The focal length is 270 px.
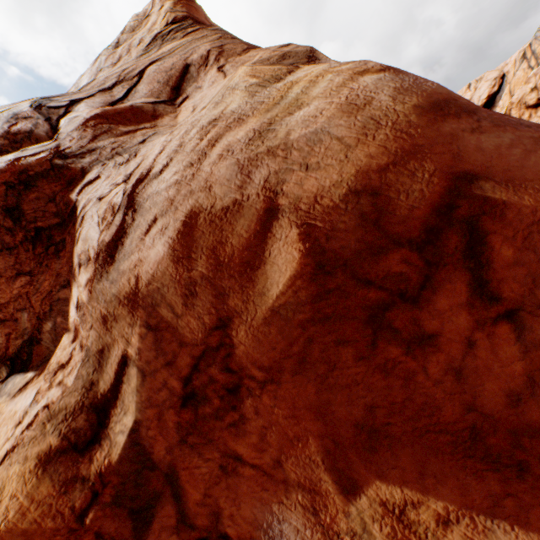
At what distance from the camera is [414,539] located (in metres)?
3.12

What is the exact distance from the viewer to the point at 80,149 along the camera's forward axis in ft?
23.1

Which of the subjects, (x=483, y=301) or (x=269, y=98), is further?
(x=269, y=98)

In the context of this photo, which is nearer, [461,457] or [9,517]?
[461,457]

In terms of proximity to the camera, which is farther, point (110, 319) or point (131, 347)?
point (110, 319)

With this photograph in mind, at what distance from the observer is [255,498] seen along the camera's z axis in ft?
12.4

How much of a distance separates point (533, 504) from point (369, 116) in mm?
4764

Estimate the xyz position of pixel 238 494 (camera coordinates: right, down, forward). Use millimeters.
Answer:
(-451, 3196, 3852)

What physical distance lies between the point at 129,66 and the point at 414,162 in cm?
1245

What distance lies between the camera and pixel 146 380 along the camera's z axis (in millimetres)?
4312

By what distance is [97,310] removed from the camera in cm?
504

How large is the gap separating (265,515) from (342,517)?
105 cm

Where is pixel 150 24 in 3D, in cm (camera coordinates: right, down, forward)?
(-597, -1230, 1350)

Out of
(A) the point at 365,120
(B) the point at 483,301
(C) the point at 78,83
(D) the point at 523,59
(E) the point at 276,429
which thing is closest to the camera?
(B) the point at 483,301

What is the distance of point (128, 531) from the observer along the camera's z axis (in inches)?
156

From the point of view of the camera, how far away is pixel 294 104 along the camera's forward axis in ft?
13.8

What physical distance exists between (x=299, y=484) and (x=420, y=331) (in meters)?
2.61

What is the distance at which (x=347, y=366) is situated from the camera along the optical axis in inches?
134

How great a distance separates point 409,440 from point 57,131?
460 inches

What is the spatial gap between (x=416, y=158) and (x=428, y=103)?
3.21 feet

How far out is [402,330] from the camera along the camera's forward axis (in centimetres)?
317

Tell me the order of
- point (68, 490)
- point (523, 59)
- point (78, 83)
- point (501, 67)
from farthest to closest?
point (501, 67) → point (523, 59) → point (78, 83) → point (68, 490)

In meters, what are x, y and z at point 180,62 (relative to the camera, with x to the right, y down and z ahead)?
(-3.04, -7.02, 9.15)
